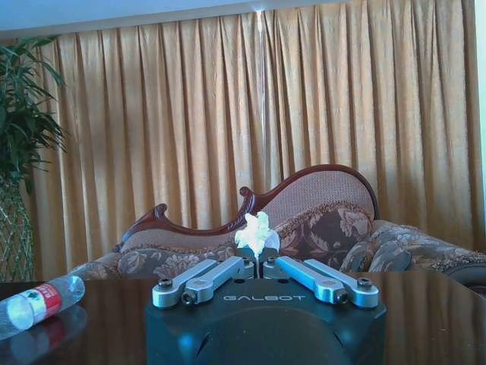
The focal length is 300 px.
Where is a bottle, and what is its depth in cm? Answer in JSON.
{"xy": [38, 303], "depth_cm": 52.5}
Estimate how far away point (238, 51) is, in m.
2.40
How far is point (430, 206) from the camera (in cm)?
233.3
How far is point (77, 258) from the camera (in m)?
2.56
